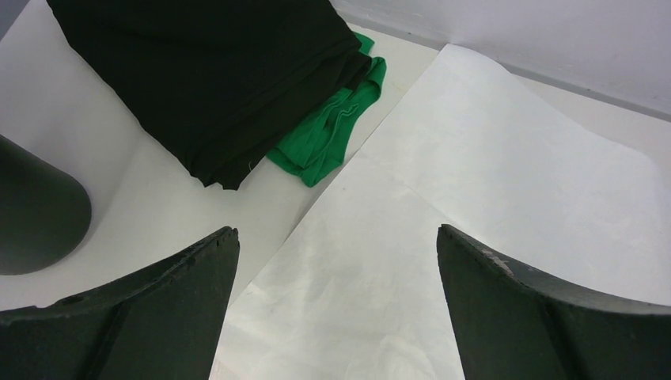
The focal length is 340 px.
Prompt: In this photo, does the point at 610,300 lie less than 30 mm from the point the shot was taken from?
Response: no

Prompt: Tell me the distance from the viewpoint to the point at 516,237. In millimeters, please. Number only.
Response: 407

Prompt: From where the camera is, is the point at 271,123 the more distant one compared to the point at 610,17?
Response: no

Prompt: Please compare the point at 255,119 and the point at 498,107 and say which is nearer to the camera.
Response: point at 255,119

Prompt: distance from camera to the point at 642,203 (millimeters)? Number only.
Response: 448

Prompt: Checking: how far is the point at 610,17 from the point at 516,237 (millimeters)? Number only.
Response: 308

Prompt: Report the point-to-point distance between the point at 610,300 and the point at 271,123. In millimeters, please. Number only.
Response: 310

